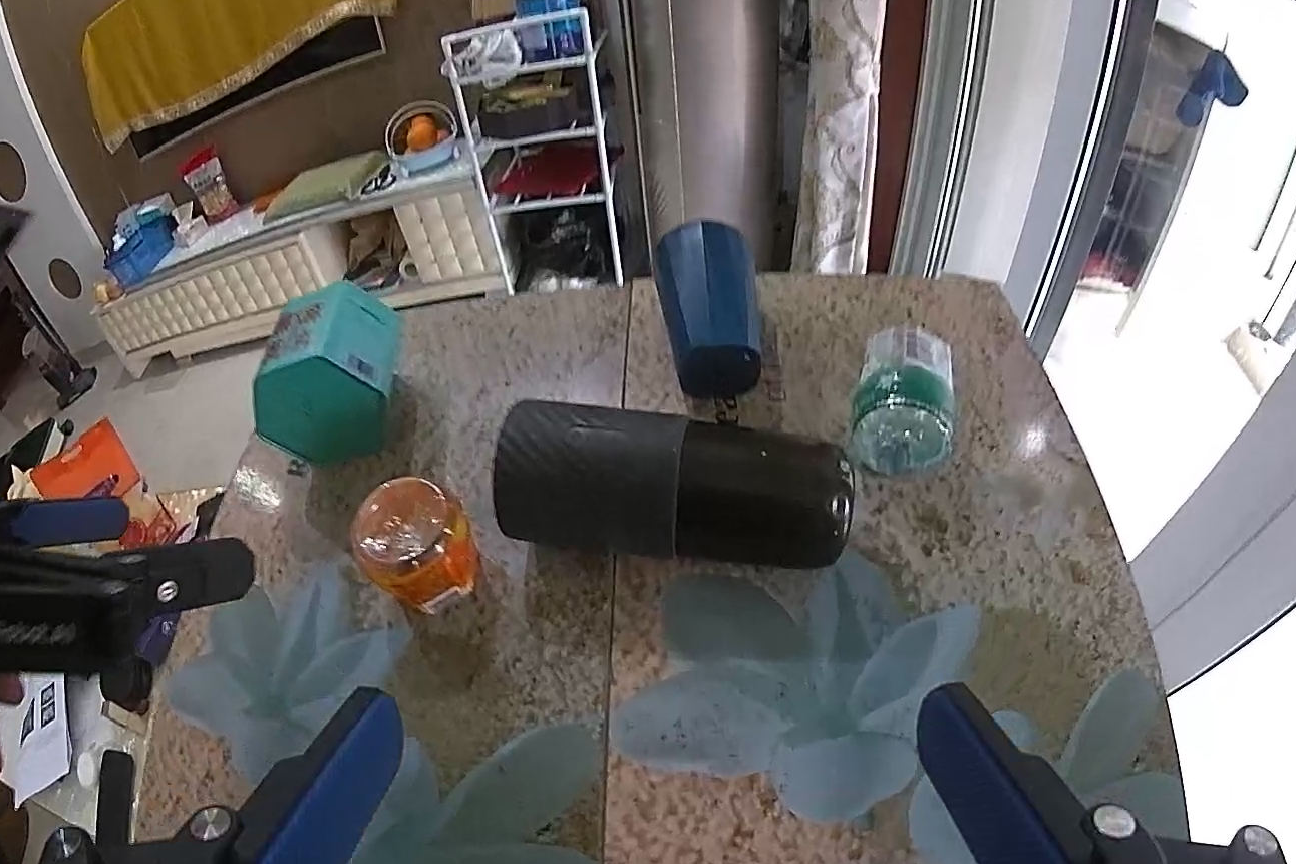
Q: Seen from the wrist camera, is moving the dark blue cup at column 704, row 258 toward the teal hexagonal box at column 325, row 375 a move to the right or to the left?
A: Left
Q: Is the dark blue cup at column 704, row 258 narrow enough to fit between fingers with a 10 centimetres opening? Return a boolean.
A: True
